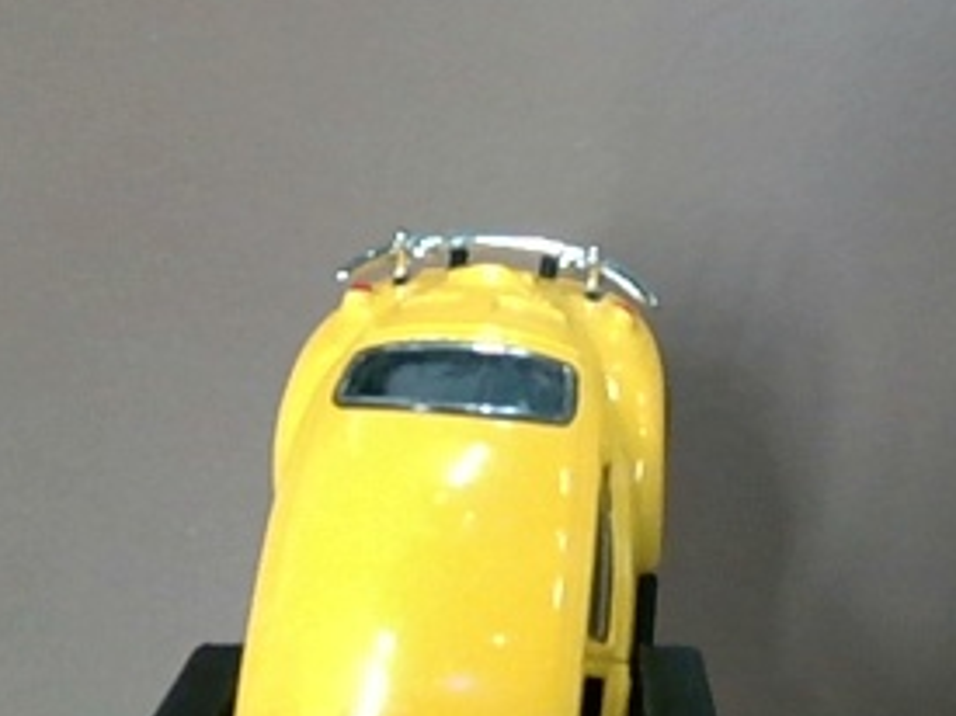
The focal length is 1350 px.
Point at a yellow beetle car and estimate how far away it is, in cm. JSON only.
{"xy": [467, 460], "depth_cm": 14.0}
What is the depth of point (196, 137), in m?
0.258
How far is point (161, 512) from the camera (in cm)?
23.2
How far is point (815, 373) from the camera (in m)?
0.221
